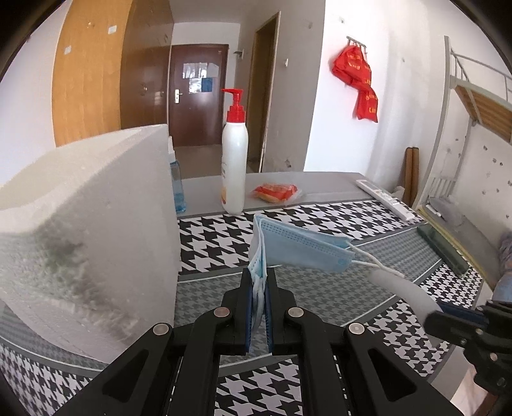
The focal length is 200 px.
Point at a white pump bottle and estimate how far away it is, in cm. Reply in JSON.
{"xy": [235, 136], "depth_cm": 25.8}
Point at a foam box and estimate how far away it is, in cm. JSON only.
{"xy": [89, 233], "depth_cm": 5.4}
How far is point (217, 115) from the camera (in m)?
3.229
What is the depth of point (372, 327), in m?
0.170
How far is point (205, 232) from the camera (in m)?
0.283
